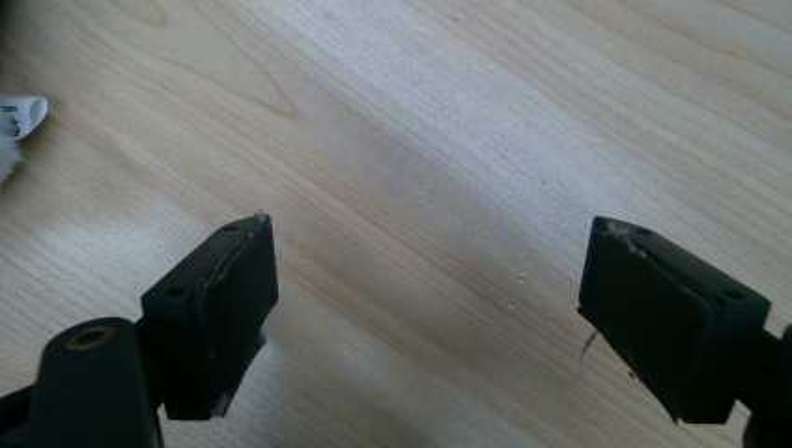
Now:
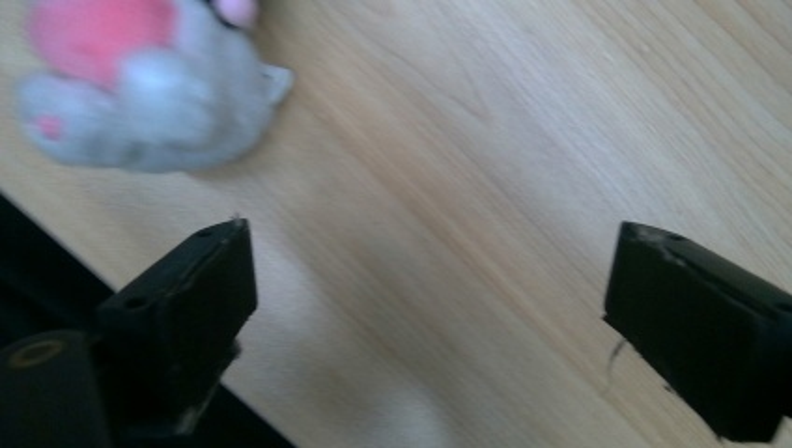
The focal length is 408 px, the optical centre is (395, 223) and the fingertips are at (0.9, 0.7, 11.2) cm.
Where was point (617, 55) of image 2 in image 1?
[430, 26]
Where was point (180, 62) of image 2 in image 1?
out of view
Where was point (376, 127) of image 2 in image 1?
[170, 148]
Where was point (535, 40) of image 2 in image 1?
[335, 24]
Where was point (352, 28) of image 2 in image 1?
[125, 45]
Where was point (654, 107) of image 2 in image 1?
[485, 72]
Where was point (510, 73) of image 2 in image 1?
[315, 63]
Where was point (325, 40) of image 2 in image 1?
[96, 62]
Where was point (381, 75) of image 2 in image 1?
[167, 89]
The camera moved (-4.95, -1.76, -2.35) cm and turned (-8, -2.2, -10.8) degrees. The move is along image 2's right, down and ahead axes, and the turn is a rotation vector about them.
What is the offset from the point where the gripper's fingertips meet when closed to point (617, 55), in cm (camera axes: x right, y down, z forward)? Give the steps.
In image 1: (430, 26)
Lens distortion: small
Corrected for the turn = (430, 26) rotated by (8, 2.2, 10.8) degrees = (495, -38)
Disparity in x = 495 - 617 = -122 px
Pixels from centre = 495 - 395 = 100 px
Depth = (focal length · move right - pixels from centre · move ahead) / disparity = (408 · (-4.95) - 100 · (-2.35)) / (-122) = (-2019.6 - (-235)) / (-122) = -1784.6 / (-122) = 14.6 cm
Right of the camera = (x - centre x) · depth / focal length = (617 - 395) · 14.6 / 408 = 7.9 cm
Down from the camera = (y - centre y) · depth / focal length = (55 - 223) · 14.6 / 408 = -6.0 cm
From the fingertips = (right, down, depth) - fingertips = (7.9, -6.0, 14.6) - (0.9, 0.7, 11.2) = (7.0, -6.7, 3.4) cm
Is that point where the fingertips would close? no
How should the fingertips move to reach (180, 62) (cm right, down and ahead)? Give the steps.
In image 1: out of view, so can't triangulate
Depth ≈ 9.5 cm
Right of the camera = (x - centre x) · depth / focal length = (180 - 395) · 9.5 / 408 = -5.0 cm
Down from the camera = (y - centre y) · depth / focal length = (62 - 223) · 9.5 / 408 = -3.7 cm
From the fingertips = (right, down, depth) - fingertips = (-5.0, -3.7, 9.5) - (0.9, 0.7, 11.2) = (-5.9, -4.4, -1.7) cm
Is that point where the fingertips would close? no
